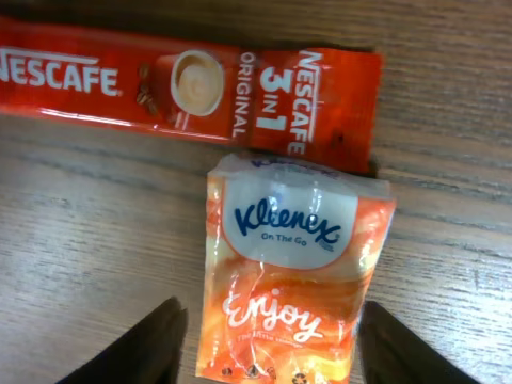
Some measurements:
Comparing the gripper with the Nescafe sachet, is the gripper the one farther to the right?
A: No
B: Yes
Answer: B
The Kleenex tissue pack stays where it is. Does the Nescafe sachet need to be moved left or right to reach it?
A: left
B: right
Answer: B
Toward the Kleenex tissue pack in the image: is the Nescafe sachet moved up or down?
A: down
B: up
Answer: A
